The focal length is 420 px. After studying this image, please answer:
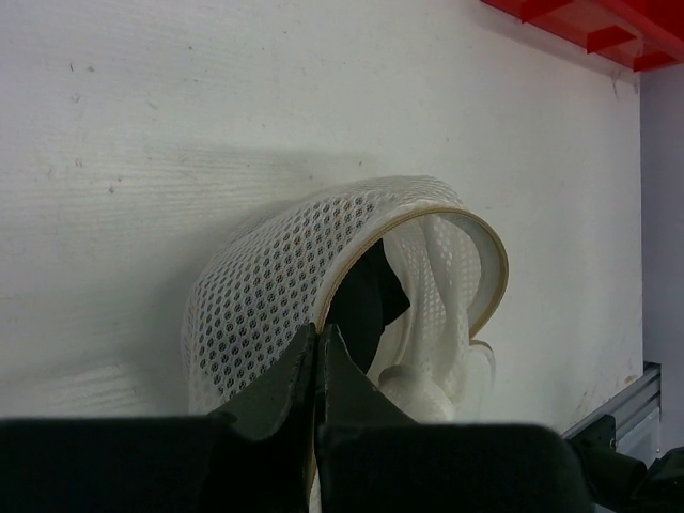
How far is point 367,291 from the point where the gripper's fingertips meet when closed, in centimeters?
9.8

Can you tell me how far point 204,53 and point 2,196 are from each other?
0.123m

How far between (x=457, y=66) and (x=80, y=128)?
299 millimetres

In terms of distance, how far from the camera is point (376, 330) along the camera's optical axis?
25.1cm

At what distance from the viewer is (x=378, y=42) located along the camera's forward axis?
307mm

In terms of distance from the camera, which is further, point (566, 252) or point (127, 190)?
point (566, 252)

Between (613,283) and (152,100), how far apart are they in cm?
60.9

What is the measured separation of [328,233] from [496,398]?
32.1 centimetres

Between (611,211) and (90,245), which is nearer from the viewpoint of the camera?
(90,245)

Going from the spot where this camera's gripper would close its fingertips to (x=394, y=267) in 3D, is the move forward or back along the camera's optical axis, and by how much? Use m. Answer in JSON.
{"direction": "forward", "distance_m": 0.097}

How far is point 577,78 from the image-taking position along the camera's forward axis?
1.637 feet

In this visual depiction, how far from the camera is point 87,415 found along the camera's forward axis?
20.0cm

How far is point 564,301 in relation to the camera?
0.491 m

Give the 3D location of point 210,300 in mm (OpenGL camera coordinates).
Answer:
(-61, -18, -182)

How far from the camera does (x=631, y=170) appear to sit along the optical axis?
0.608 metres

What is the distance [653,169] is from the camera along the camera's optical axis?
648 millimetres

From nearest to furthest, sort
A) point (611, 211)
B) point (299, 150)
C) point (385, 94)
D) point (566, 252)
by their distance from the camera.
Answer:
point (299, 150)
point (385, 94)
point (566, 252)
point (611, 211)

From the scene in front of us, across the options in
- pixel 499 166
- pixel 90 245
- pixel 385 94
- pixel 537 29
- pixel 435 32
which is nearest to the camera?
pixel 90 245

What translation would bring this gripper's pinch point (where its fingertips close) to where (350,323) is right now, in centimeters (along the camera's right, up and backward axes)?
(0.9, -1.2, -9.4)

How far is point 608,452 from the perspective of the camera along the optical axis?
0.032 metres

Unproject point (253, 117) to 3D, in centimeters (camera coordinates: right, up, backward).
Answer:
(-5.7, 8.6, -24.9)

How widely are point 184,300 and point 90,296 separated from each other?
0.045m

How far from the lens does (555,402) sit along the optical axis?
1.591 feet

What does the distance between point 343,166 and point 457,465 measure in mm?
269

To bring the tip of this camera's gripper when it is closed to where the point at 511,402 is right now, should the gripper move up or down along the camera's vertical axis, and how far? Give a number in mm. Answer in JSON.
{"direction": "down", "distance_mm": 122}

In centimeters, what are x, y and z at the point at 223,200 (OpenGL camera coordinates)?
(-7.2, 3.4, -23.9)
